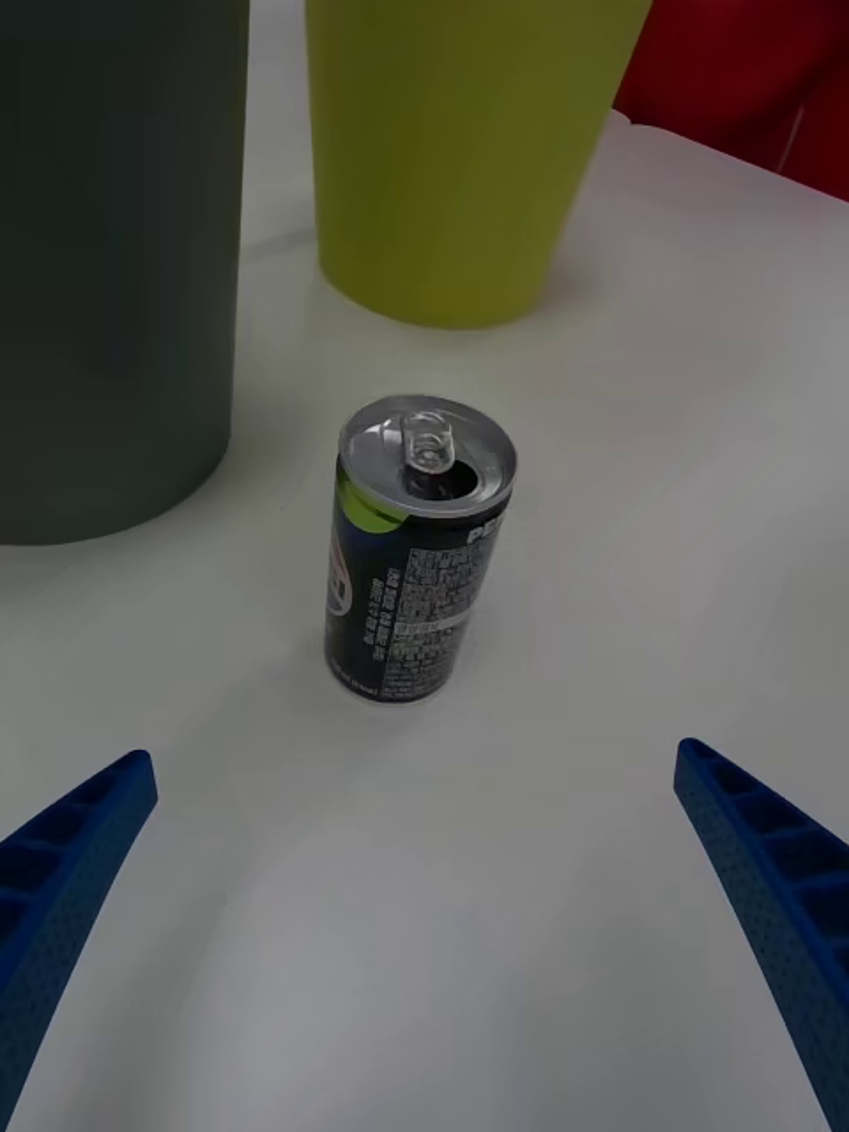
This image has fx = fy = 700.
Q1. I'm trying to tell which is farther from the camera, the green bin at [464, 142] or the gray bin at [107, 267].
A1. The green bin.

